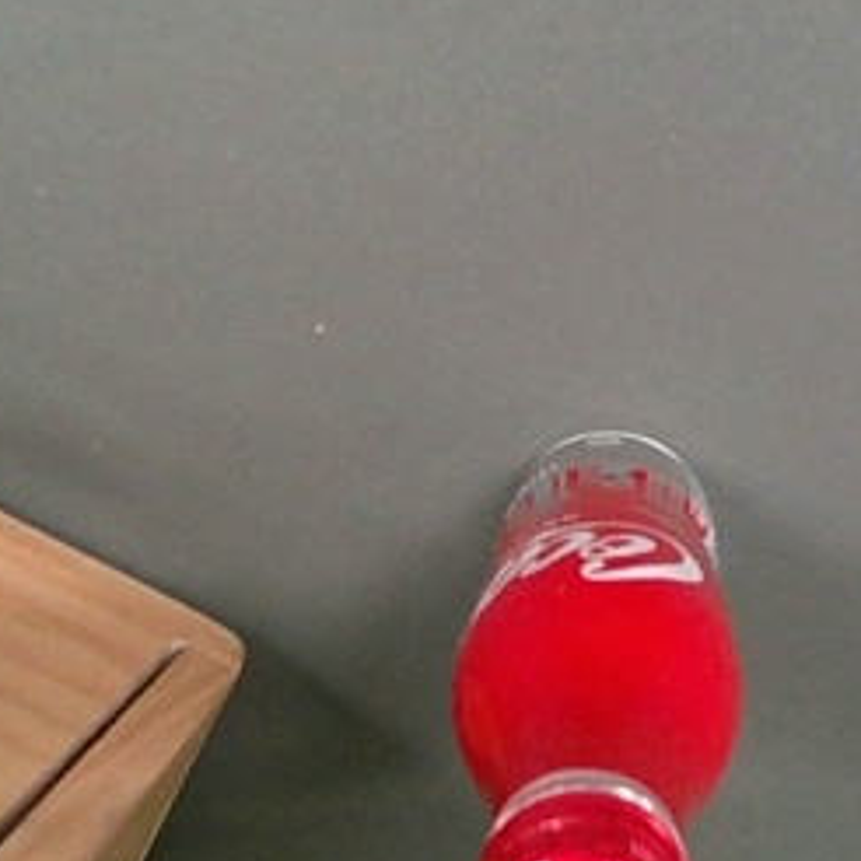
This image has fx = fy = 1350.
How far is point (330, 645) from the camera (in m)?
0.351
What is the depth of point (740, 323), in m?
0.332
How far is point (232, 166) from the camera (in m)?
0.321
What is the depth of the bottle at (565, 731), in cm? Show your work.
Physical span: about 4.7 cm
Opposite edges: (456, 731), (736, 731)
Span in pixels = 736 - 456 = 280 px
Distance = focal length * physical span / span in pixels = 1350 * 4.7 / 280 = 22.7 cm
